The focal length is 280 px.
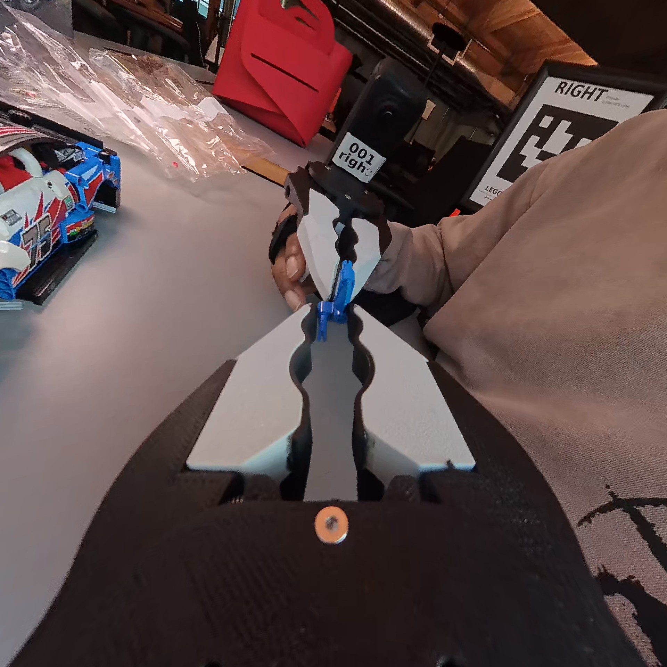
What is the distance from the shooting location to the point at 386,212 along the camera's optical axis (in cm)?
105.8

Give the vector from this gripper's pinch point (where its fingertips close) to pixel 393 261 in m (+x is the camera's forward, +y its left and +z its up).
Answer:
(0.193, -0.074, 0.075)

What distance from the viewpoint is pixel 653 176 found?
0.721ft

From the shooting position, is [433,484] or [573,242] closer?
[433,484]

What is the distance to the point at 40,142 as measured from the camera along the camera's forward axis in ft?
0.64

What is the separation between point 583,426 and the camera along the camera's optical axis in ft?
0.62

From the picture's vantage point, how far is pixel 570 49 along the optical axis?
394.4cm

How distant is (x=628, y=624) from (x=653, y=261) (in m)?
0.22

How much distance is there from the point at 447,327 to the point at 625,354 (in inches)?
6.06

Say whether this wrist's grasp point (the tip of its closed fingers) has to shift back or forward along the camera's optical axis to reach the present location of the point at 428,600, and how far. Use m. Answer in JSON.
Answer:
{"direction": "back", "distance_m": 0.111}

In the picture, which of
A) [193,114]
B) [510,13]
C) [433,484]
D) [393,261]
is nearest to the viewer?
[433,484]

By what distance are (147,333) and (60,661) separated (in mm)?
195

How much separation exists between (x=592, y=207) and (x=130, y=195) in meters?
0.47

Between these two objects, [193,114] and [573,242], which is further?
[193,114]

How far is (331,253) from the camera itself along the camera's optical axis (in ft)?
0.57

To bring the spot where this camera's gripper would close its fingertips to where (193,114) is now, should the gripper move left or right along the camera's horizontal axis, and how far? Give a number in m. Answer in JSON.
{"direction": "left", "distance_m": 0.226}

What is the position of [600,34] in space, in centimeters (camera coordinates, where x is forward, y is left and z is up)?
(286.2, -272.7, 305.4)

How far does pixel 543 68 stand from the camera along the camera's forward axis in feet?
1.97

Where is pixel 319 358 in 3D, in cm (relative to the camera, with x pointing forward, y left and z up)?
(26.2, 1.3, -2.3)

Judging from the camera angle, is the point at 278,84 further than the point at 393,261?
Yes

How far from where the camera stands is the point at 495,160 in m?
0.69

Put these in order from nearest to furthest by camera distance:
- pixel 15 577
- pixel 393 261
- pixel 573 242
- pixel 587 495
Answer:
pixel 15 577, pixel 587 495, pixel 573 242, pixel 393 261

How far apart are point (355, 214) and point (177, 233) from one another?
203mm

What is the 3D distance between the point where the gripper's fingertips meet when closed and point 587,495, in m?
0.19

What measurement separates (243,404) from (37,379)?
15.1 cm

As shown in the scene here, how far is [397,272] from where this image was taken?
1.179 feet

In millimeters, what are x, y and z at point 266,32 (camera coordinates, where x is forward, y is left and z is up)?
(710, 170, 765)
